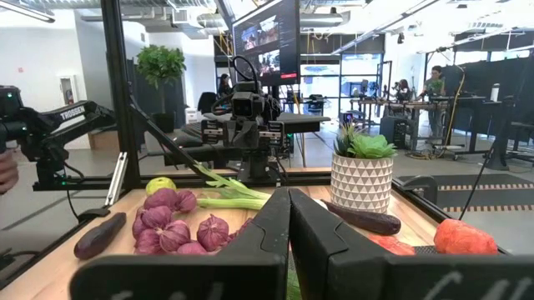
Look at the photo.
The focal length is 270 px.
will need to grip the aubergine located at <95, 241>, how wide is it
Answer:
4.1 cm
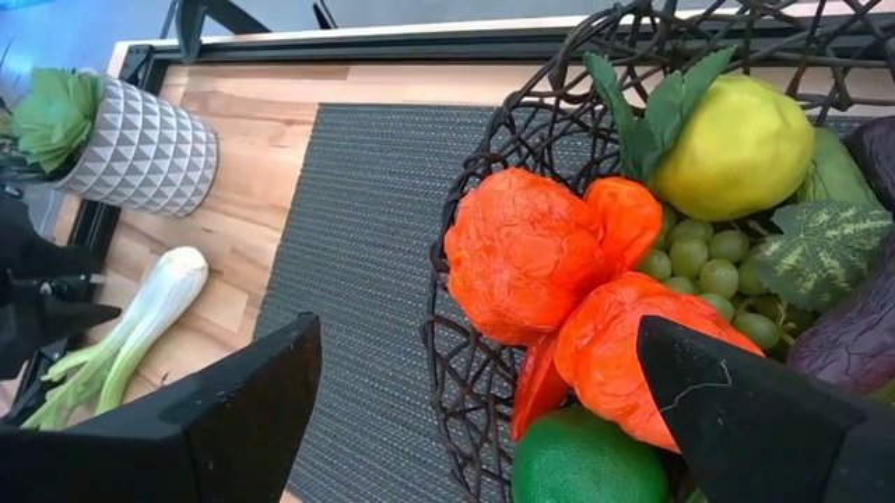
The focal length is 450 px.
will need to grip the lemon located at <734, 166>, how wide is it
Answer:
5.9 cm
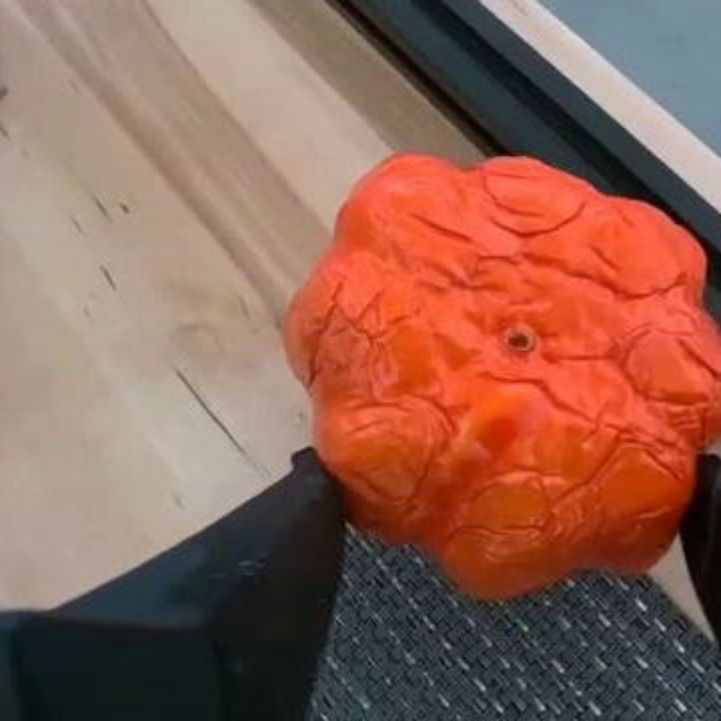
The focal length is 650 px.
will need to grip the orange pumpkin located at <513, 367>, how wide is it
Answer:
6.2 cm
